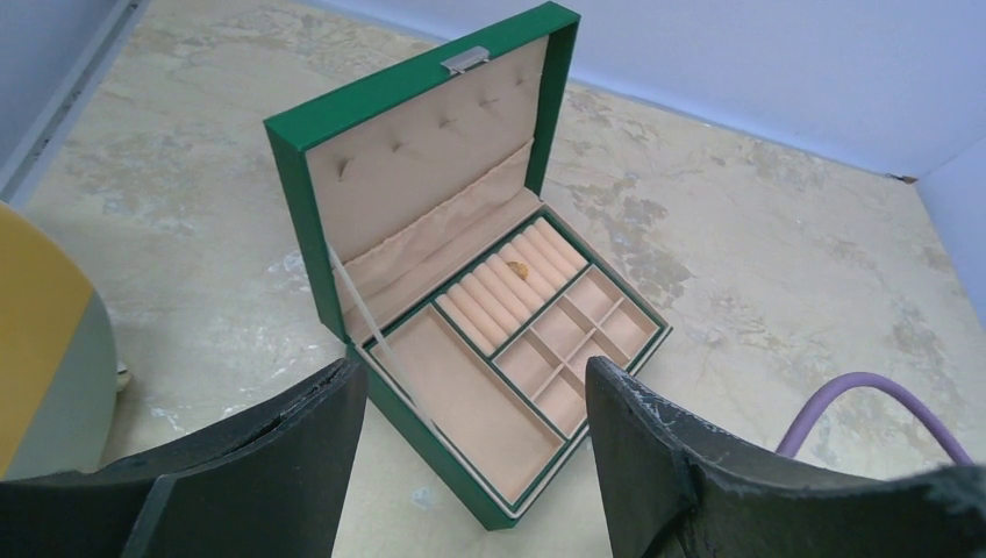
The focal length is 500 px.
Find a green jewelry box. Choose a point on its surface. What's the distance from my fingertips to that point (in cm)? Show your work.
Where the fingertips would meet: at (474, 368), depth: about 14.8 cm
Green jewelry box: at (491, 301), depth: about 41.1 cm
Ahead = object depth - fingertip depth = 41.1 - 14.8 = 26.3 cm
Right of the fingertips: about 0.0 cm
Down from the fingertips: about -1.0 cm
Distance = sqrt(ahead^2 + right^2 + down^2) = sqrt(26.3^2 + 0.0^2 + (-1.0)^2) = 26.3 cm
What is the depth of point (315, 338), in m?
0.41
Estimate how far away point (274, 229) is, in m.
0.44
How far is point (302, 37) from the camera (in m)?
0.56
